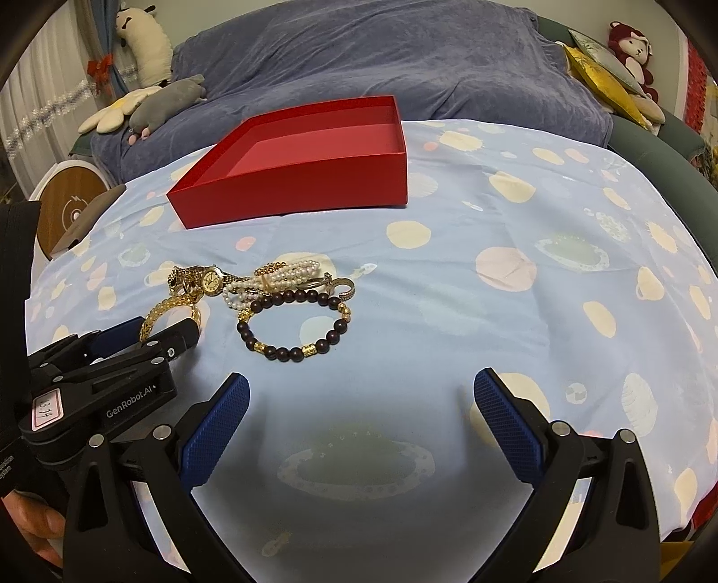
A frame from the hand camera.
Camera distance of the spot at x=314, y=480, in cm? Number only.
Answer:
10.9
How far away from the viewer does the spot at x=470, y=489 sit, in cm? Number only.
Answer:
9.7
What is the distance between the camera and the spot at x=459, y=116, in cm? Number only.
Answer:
69.4
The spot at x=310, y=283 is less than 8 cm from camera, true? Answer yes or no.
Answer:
no
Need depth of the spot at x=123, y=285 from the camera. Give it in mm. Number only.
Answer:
213
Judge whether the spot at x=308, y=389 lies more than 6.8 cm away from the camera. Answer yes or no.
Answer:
yes
